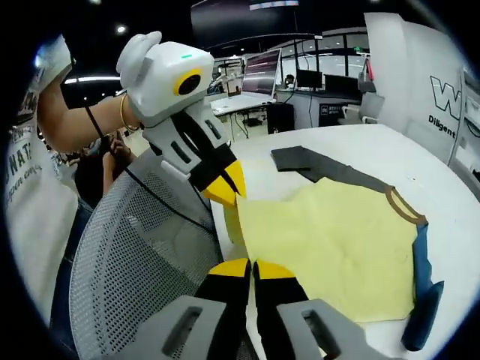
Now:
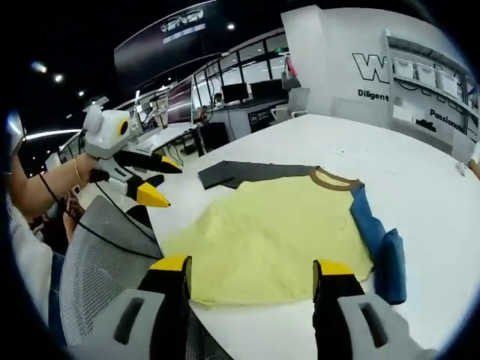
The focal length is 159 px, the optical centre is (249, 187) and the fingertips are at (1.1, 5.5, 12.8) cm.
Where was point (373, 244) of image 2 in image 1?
[421, 288]
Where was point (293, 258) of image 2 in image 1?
[356, 277]
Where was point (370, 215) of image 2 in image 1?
[426, 257]
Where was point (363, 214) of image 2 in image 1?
[421, 254]
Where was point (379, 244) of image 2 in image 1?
[426, 291]
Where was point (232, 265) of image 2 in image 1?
[299, 268]
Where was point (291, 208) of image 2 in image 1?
[365, 224]
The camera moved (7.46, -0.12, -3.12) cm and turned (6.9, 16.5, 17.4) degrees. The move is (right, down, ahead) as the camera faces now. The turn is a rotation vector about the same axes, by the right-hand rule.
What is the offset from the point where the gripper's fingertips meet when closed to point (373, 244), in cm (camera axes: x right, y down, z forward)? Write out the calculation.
In image 1: (421, 288)
Lens distortion: too large to triangulate
Estimated depth ≈ 18.2 cm
Right of the camera ≈ 19.8 cm
Down from the camera ≈ 9.1 cm
Offset = (right, down, depth) − fingertips = (19.8, 9.1, 18.2) − (1.1, 5.5, 12.8) = (18.7, 3.6, 5.4) cm
Between the fingers? no
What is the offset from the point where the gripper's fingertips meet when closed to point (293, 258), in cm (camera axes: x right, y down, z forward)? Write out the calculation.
In image 1: (356, 277)
Lens distortion: too large to triangulate
Estimated depth ≈ 21.8 cm
Right of the camera ≈ 6.8 cm
Down from the camera ≈ 10.8 cm
Offset = (right, down, depth) − fingertips = (6.8, 10.8, 21.8) − (1.1, 5.5, 12.8) = (5.7, 5.3, 9.0) cm
Between the fingers? no
